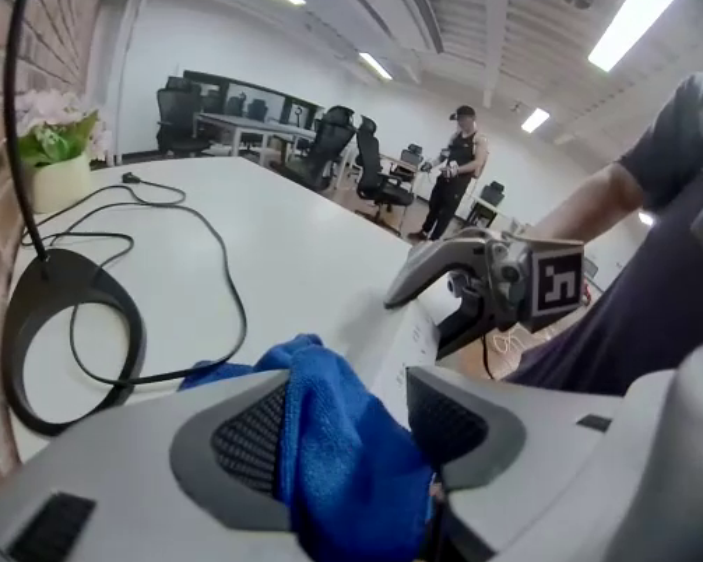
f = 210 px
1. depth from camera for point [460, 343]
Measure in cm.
20.2
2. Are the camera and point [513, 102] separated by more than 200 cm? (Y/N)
Y
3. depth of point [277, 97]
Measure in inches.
114.9
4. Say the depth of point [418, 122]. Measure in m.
3.811
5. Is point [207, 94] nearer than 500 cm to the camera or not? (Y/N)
Y
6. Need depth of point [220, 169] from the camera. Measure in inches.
18.0
